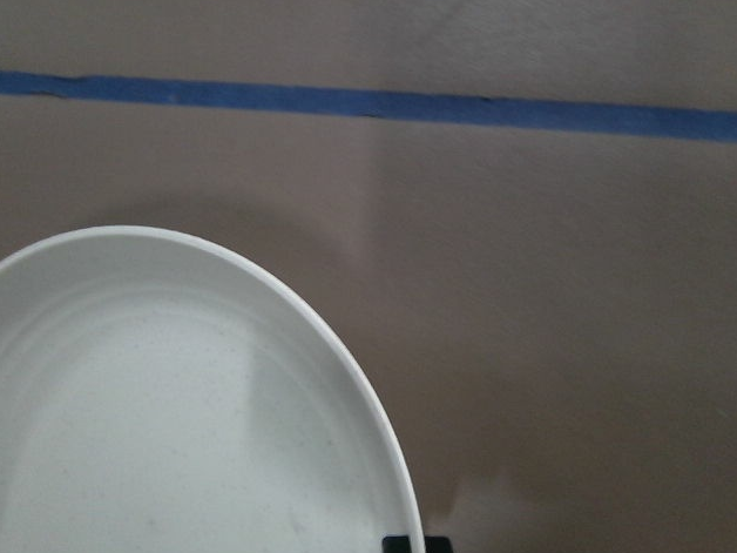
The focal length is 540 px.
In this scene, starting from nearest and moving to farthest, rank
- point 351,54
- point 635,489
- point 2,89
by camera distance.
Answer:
1. point 635,489
2. point 351,54
3. point 2,89

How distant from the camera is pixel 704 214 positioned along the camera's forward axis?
0.578 feet

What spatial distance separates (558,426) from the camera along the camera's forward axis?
0.18 meters

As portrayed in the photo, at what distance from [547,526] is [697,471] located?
0.05m

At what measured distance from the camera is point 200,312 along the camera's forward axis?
0.626 feet

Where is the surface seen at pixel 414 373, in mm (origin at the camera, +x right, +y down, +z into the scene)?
(16, 34, 190)

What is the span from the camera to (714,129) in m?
0.18

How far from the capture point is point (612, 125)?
0.597 ft

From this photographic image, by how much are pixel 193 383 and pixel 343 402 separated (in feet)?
0.18

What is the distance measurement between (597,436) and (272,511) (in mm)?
112

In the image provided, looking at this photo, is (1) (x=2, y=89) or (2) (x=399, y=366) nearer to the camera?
(2) (x=399, y=366)

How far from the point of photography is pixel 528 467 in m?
0.18

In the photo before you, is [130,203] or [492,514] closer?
[492,514]

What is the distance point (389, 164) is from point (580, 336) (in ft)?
0.29

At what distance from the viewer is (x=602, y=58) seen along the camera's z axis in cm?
18.4

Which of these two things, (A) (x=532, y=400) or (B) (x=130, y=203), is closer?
(A) (x=532, y=400)

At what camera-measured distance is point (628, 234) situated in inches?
7.09

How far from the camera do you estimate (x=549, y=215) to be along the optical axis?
0.18 metres

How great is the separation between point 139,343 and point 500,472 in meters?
0.14

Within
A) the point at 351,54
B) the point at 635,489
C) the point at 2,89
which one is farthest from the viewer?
the point at 2,89

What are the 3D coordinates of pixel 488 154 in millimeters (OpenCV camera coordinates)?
(42, -43, 189)

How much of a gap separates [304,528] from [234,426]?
1.64 inches

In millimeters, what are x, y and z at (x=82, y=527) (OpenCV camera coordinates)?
(-107, 94, 203)
